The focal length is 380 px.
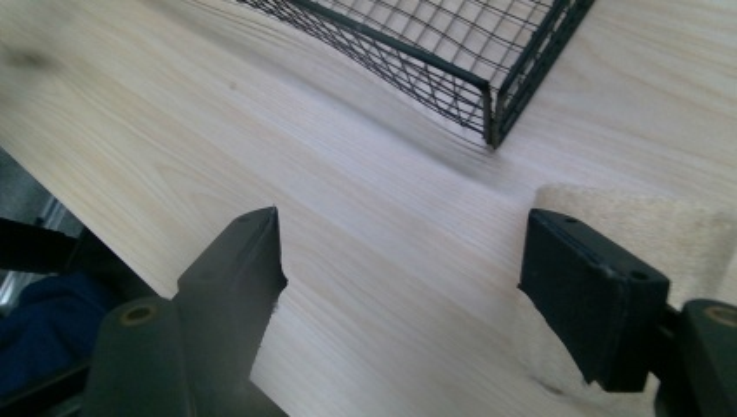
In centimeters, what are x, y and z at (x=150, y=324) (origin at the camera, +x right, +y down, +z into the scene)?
(-3.6, 1.9, 6.1)

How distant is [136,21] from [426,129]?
0.26 meters

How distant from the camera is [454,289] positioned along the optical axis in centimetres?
20.0

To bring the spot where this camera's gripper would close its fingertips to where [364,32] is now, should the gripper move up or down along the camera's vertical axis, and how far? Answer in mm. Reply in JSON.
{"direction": "up", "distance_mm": 75}

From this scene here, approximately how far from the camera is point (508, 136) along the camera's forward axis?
0.20 m

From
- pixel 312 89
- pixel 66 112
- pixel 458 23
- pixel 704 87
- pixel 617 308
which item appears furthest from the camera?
pixel 66 112

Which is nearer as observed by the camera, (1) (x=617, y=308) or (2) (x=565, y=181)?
(1) (x=617, y=308)

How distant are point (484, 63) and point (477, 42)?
14 millimetres

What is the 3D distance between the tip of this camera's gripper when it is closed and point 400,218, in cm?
10.3

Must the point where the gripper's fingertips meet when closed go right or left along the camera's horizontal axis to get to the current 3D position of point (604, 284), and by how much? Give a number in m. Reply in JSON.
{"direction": "right", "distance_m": 0.035}

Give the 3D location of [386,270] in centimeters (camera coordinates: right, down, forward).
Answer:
(1.1, 3.5, 21.3)

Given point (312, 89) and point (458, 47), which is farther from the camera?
point (312, 89)

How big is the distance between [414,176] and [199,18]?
211 mm

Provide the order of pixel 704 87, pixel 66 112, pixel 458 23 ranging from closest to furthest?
1. pixel 704 87
2. pixel 458 23
3. pixel 66 112

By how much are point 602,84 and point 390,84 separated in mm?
113

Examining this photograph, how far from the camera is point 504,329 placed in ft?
0.62

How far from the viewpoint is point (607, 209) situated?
0.13 metres

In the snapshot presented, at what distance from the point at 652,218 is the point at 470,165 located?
0.10 meters

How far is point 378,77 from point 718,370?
21.1 cm

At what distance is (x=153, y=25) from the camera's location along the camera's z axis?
300 mm

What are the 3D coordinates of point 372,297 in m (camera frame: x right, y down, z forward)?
(0.003, 0.051, 0.213)

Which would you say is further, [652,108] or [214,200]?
[214,200]

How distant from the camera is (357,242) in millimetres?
221

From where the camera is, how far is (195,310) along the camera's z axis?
6.6cm

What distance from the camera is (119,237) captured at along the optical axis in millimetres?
281

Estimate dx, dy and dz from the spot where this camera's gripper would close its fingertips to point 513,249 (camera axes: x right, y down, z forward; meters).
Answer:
(0.066, 0.015, 0.082)

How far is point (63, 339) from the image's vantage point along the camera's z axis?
315mm
